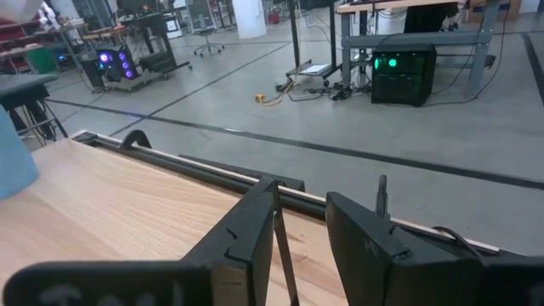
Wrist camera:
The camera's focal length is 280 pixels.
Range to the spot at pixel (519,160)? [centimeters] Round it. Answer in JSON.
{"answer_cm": 163}
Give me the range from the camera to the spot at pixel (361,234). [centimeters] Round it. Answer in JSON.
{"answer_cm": 8}
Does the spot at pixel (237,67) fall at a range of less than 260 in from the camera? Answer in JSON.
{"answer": true}
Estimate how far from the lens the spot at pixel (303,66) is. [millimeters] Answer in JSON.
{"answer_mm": 3434}
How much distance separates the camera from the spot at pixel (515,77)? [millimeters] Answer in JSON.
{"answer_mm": 2561}
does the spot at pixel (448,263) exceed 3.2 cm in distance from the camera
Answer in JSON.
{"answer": true}
